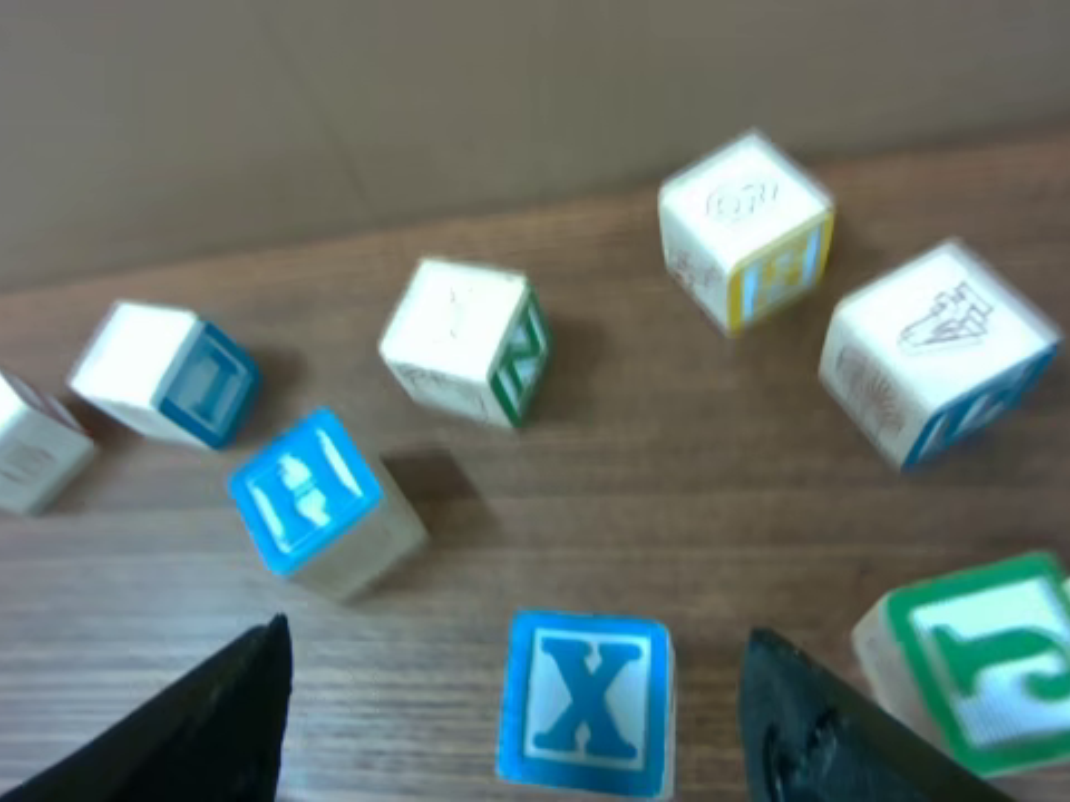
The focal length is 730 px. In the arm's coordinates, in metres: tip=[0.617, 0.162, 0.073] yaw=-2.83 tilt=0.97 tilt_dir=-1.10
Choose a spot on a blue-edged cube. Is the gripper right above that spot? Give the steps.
Blue-edged cube: pixel (589, 689)
Where the gripper would land: (563, 704)
Offset right in the picture ~ 0.005 m
Offset up in the picture ~ 0.003 m
Picture right, in the arm's axes = (cos(yaw), sin(yaw)) = (cos(-2.83), sin(-2.83)) = (-0.952, -0.307)
Picture up, in the arm's axes = (-sin(yaw), cos(yaw)) = (0.307, -0.952)
Move = offset right * picture right + offset up * picture up = 0.005 * (-0.952, -0.307) + 0.003 * (0.307, -0.952) = (-0.004, -0.004) m
Target = tip + move = (0.617, 0.162) + (-0.004, -0.004) = (0.613, 0.158) m
Length of the move = sqrt((-0.004)**2 + (-0.004)**2) = 0.006 m
Lined up (within 0.02 m)? 0.006 < 0.02, so yes
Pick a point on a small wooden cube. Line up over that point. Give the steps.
Small wooden cube: pixel (747, 210)
Where the gripper would land: (563, 704)
Offset right in the picture ~ 0.048 m
Offset up in the picture ~ 0.109 m
Picture right, in the arm's axes = (cos(yaw), sin(yaw)) = (cos(-2.83), sin(-2.83)) = (-0.952, -0.307)
Picture up, in the arm's axes = (-sin(yaw), cos(yaw)) = (0.307, -0.952)
Move = offset right * picture right + offset up * picture up = 0.048 * (-0.952, -0.307) + 0.109 * (0.307, -0.952) = (-0.012, -0.119) m
Target = tip + move = (0.617, 0.162) + (-0.012, -0.119) = (0.605, 0.043) m
Length of the move = sqrt((-0.012)**2 + (-0.119)**2) = 0.120 m
Lined up already (within 0.02 m)? 0.120 >= 0.02, so no
